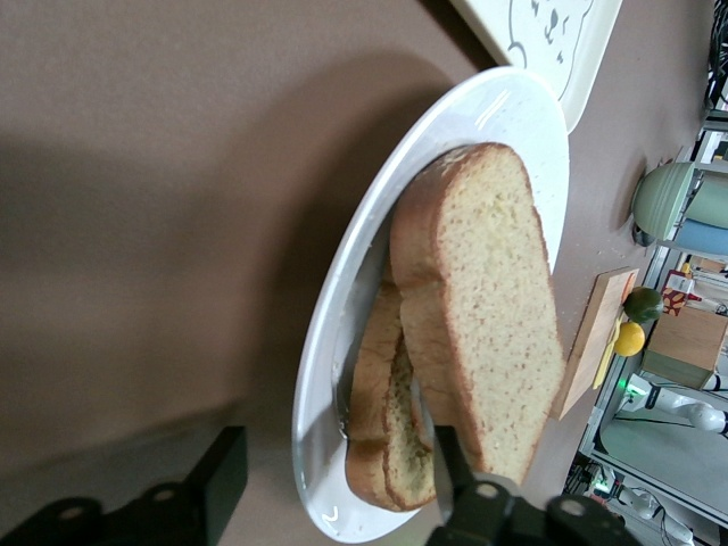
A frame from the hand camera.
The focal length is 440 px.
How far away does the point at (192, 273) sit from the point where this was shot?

5.0 inches

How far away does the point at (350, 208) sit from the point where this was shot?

6.8 inches

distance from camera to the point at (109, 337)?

4.5 inches

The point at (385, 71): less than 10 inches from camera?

yes

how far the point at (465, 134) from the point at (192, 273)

4.4 inches

